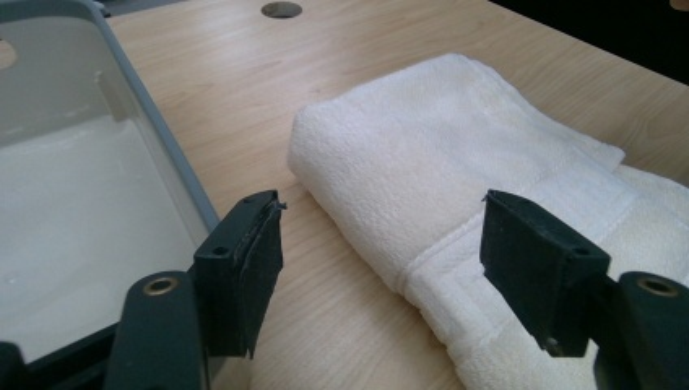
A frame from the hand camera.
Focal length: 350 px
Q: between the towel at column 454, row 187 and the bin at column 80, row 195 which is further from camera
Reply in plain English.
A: The bin sits farther back.
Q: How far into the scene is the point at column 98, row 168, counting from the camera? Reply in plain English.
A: Looks like 9.5 inches.
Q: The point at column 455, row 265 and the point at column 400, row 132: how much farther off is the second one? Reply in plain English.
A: About 1.5 inches further away.
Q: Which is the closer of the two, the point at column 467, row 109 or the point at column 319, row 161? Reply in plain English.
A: That's the point at column 319, row 161.
